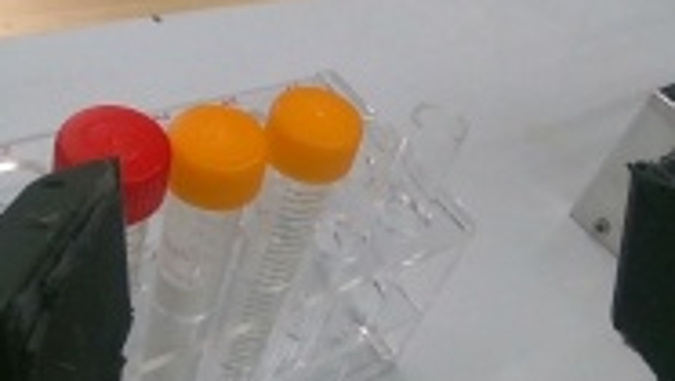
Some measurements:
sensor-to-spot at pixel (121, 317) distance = 0.09 meters
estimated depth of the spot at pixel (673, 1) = 0.59 meters
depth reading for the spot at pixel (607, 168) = 0.35 meters
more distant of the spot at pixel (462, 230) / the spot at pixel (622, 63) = the spot at pixel (622, 63)
